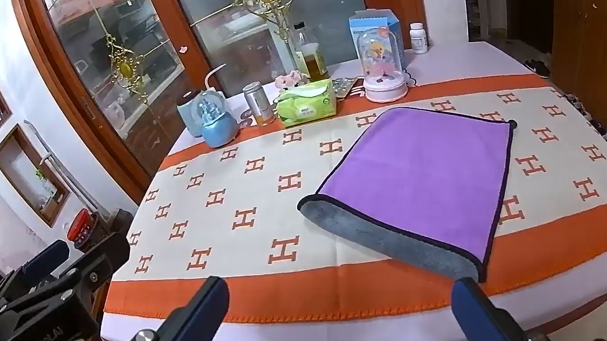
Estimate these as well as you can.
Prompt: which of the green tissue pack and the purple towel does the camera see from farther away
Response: green tissue pack

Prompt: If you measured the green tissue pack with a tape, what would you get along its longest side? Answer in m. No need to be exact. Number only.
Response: 0.14

